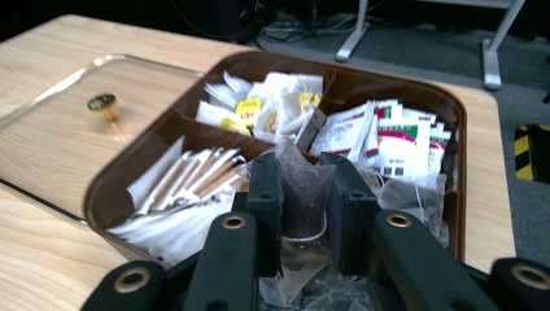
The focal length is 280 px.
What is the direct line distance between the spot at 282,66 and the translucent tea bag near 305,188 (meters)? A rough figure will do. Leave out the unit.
0.27

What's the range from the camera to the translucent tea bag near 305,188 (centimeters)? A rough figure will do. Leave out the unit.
9

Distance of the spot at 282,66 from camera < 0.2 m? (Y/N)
N

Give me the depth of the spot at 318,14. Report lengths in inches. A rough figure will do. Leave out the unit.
76

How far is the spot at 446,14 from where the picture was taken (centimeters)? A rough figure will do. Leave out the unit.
180

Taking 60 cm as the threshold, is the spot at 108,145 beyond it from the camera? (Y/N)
N

